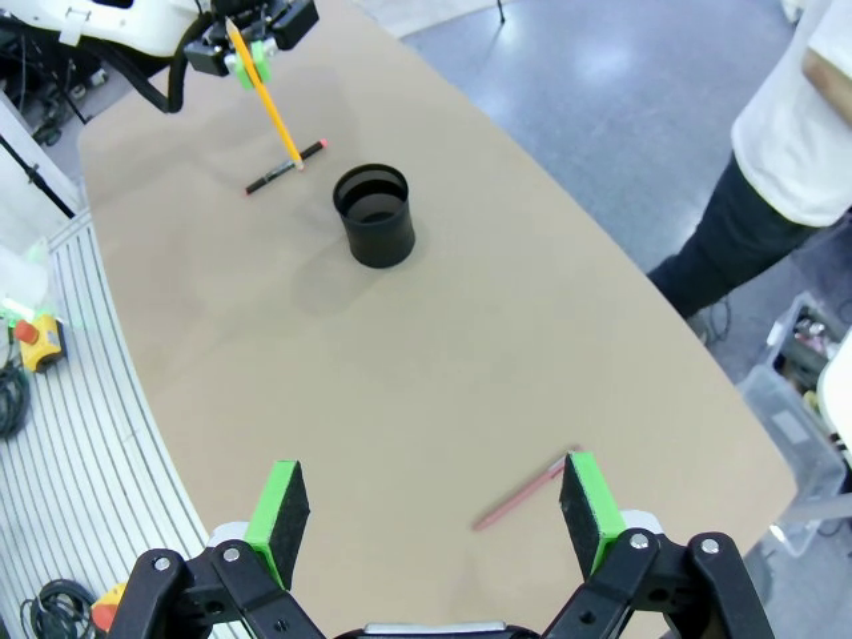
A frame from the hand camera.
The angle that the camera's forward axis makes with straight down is 22 deg.
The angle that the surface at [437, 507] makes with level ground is 0 deg.
